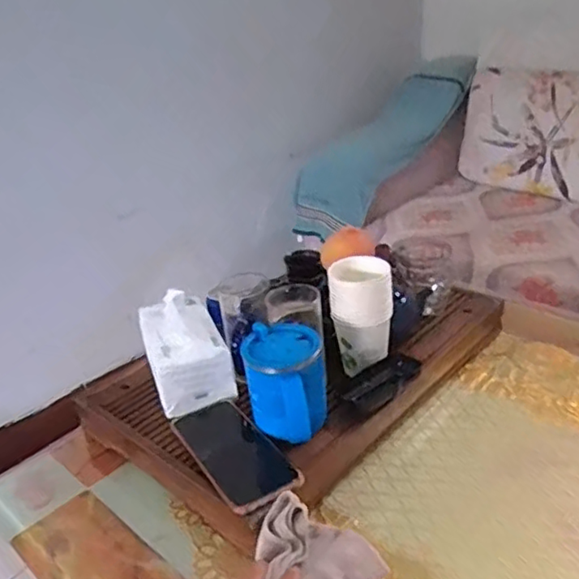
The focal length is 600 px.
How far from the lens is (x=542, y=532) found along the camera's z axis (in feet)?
2.006

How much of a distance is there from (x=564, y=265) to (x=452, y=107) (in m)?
0.644

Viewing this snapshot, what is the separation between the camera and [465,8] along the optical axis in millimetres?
2020

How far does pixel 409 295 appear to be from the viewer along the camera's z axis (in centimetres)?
80.2

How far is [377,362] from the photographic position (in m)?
0.737

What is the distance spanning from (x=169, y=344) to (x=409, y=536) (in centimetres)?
32.6

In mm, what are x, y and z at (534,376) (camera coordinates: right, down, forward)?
(332, 118, 819)

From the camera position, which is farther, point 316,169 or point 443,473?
point 316,169

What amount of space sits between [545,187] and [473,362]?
97.2cm

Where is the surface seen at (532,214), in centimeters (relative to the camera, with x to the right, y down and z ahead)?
(61.1, -18.9, 152.1)

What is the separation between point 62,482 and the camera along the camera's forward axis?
27.97 inches

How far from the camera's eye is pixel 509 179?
167.6 centimetres

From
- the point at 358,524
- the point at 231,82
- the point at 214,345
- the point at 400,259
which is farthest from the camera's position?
the point at 231,82

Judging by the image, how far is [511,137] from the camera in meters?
1.664

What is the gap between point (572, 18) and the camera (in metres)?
1.923

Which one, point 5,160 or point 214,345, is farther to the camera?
point 5,160

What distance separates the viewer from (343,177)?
5.221ft

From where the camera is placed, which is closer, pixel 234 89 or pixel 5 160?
pixel 5 160

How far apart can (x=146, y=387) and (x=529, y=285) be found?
860 millimetres

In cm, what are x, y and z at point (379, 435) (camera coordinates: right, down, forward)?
(10.7, 17.3, 71.4)

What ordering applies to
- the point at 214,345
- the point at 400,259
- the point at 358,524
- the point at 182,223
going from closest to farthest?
1. the point at 358,524
2. the point at 214,345
3. the point at 400,259
4. the point at 182,223

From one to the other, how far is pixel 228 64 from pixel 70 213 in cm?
41.9

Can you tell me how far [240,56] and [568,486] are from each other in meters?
0.934
